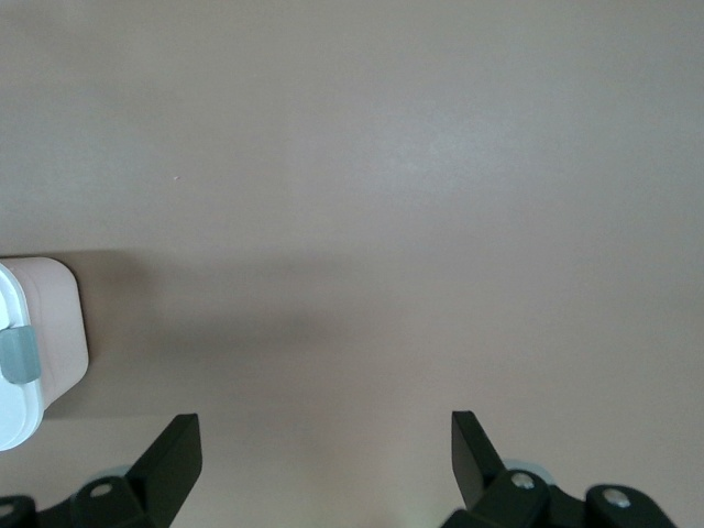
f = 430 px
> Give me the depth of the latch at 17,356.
About 47.1 cm
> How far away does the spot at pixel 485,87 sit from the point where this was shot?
About 56.3 cm
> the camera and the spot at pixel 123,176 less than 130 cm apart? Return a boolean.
True
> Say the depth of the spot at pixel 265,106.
About 57.4 cm
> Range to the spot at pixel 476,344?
About 62.2 cm
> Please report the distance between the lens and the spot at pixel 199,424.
About 65.2 cm
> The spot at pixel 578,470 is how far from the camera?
About 65.0 cm
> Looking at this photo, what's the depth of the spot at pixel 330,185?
About 59.0 cm
